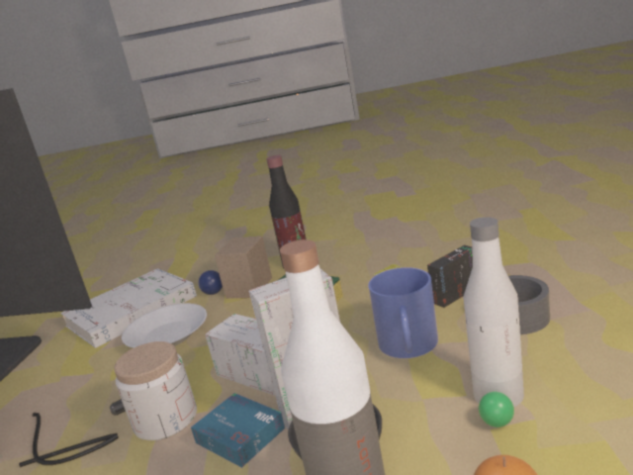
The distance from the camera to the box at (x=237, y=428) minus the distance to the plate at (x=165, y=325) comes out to -346 mm.
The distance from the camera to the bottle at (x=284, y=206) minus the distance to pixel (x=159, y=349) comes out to 364 mm.
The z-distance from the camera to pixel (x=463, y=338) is 852 mm.
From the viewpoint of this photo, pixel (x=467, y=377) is 768 mm away.
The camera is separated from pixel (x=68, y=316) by 1112 mm.
